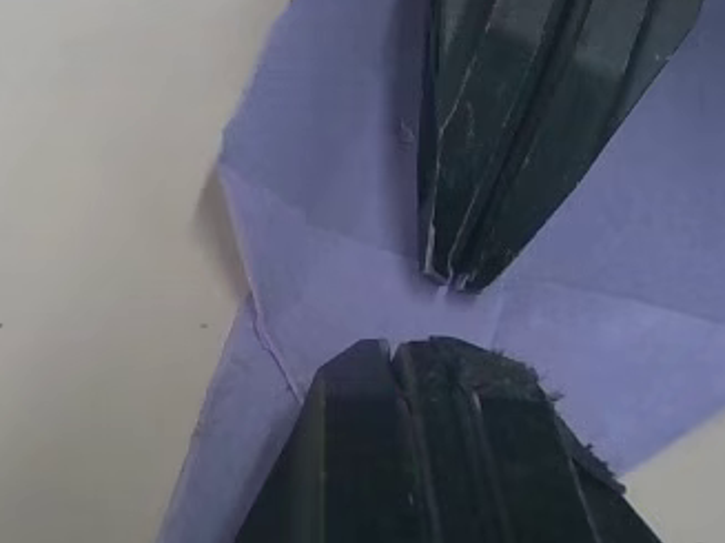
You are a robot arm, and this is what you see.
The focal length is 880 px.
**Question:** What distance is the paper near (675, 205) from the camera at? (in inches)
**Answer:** 4.7 inches

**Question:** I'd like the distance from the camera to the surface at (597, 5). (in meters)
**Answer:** 0.099 meters

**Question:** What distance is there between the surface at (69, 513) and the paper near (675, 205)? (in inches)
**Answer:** 3.4 inches

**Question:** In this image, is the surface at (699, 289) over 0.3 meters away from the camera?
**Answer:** no

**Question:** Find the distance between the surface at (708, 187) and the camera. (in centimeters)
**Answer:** 12.2 centimeters

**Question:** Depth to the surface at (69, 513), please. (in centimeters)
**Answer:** 8.9 centimeters

